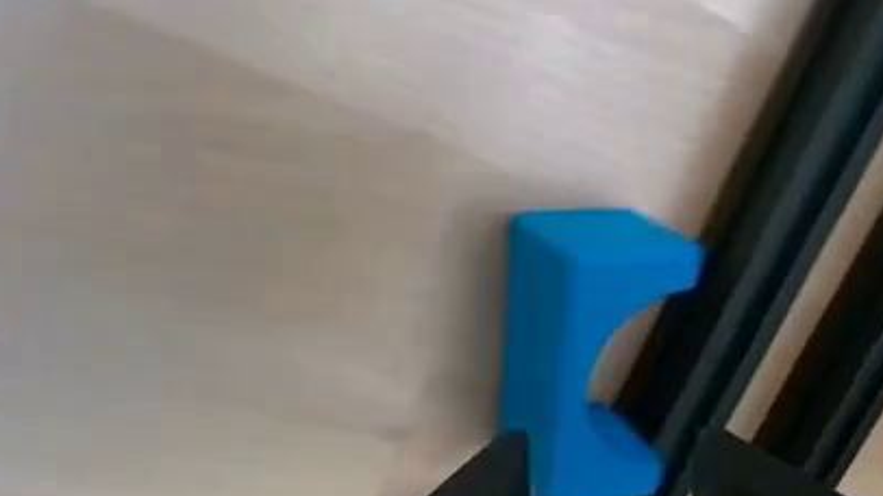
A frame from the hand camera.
If you cut the photo in half but wanted to keep the black rail @ column 764, row 262, which half would you keep, right or left? Return JSON.
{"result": "right"}
Between the small blue arch block @ column 586, row 355 and the black rail @ column 764, row 262, which has the smaller pixel column number, counting from the image's left edge: the small blue arch block @ column 586, row 355 or the black rail @ column 764, row 262? Return JSON.
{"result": "the small blue arch block"}
